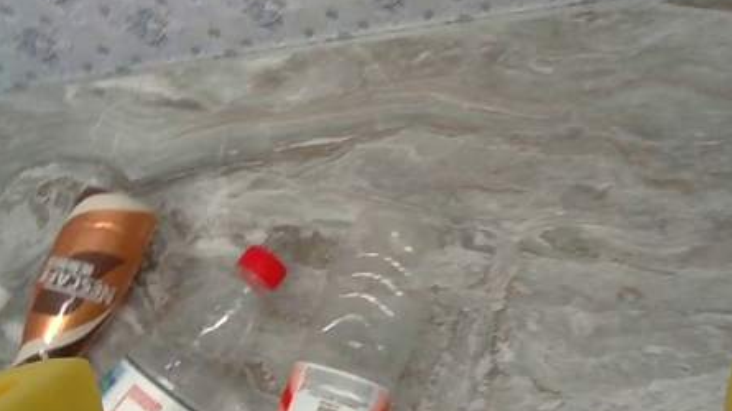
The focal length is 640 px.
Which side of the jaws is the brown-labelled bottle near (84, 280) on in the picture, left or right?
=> left
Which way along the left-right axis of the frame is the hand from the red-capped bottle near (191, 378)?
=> right
